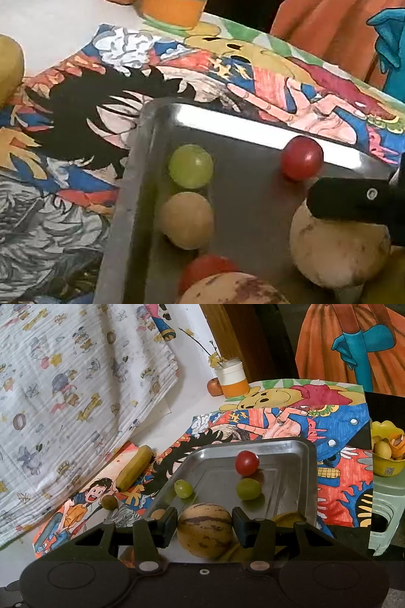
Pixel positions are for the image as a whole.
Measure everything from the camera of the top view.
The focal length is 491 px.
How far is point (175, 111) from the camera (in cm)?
35.5
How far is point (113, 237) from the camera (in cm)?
21.1
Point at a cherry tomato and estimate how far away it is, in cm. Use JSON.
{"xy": [302, 158], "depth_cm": 33.0}
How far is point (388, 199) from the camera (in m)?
0.178
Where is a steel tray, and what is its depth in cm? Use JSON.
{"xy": [130, 214], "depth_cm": 22.9}
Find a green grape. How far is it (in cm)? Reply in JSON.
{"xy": [191, 166], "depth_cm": 28.1}
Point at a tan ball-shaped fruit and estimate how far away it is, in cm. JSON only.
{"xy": [187, 218], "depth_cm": 23.4}
